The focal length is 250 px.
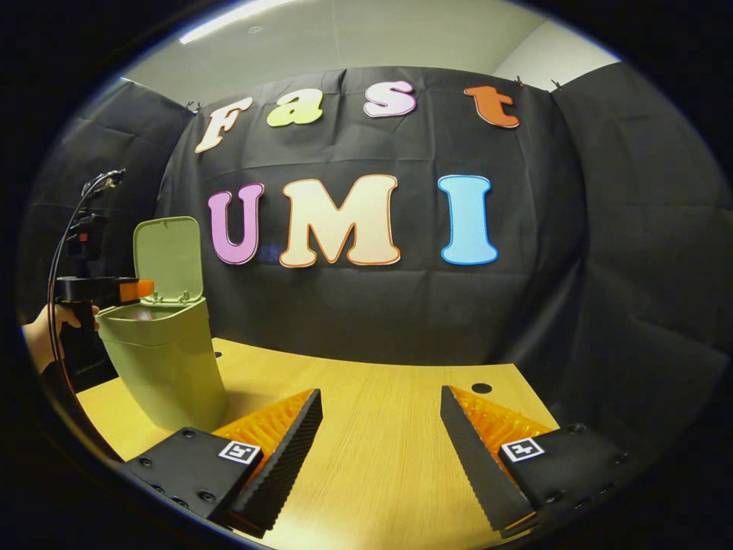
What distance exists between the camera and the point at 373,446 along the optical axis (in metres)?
0.350

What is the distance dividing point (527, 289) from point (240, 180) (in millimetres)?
1064

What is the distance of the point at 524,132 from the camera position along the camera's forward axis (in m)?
0.597

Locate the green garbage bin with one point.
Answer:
[161,359]

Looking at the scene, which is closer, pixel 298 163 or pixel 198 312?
pixel 198 312

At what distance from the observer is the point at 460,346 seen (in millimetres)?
676

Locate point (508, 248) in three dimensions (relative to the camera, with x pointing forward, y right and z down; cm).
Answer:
(62.7, 41.8, -9.2)

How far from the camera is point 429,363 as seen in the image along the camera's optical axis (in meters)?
0.696

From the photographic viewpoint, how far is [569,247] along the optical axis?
59.4 cm

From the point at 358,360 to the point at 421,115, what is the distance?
0.965 m

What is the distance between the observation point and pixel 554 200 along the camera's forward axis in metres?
0.595

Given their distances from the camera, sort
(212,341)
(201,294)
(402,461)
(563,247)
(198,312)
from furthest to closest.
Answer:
1. (212,341)
2. (563,247)
3. (201,294)
4. (198,312)
5. (402,461)

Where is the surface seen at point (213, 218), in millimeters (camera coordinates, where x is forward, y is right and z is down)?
(764, -578, -241)

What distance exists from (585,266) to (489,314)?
0.430 meters

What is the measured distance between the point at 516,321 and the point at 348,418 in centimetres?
58.8

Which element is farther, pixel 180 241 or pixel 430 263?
pixel 430 263

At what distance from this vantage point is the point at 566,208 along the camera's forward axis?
58.9cm

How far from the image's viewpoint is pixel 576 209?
22.94 inches
